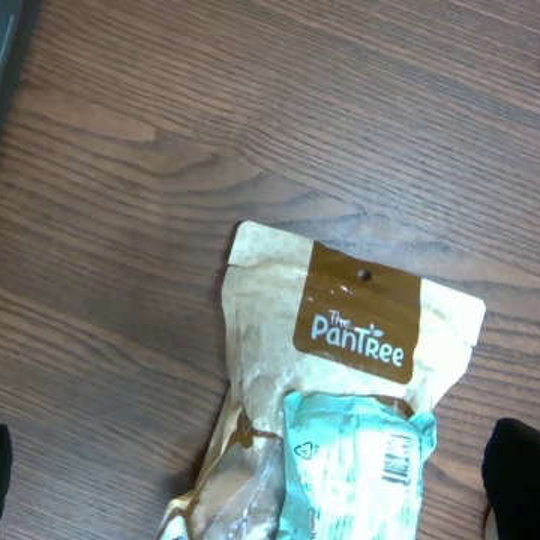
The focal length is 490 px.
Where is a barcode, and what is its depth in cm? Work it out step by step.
Position in the image: (396, 465)
Endpoints: (396, 481), (400, 435)
Size in the image = √((400 - 396)² + (481 - 435)²) = 46 px
True size ≈ 2.2 cm
Depth = focal length × true size / size in the image = 490 × 2.2 / 46 = 23.4 cm
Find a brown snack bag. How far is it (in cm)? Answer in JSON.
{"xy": [344, 327], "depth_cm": 25.8}
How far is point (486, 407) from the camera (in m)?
0.291
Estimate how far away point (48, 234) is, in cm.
29.0
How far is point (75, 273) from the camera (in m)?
0.291
